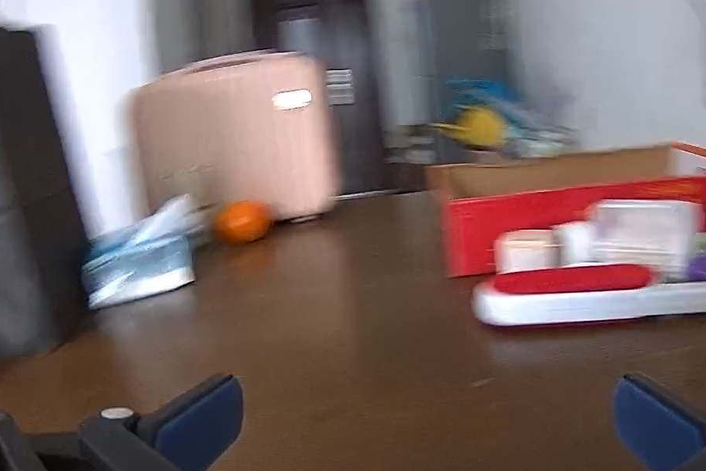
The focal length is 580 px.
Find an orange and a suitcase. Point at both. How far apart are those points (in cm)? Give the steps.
Orange: pixel (245, 222), depth ~ 72.8 cm
Suitcase: pixel (236, 126), depth ~ 77.3 cm
Offset across the image ~ 13.7 cm
Depth offset = 77.3 - 72.8 = 4.5 cm
Distance = sqrt(offset across the image**2 + depth offset**2) = sqrt(13.7**2 + 4.5**2) = 14.4 cm
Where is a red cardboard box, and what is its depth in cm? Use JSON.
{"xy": [487, 201], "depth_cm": 50.6}
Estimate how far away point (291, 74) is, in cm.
76.9
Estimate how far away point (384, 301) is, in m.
0.486
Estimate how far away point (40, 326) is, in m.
0.427
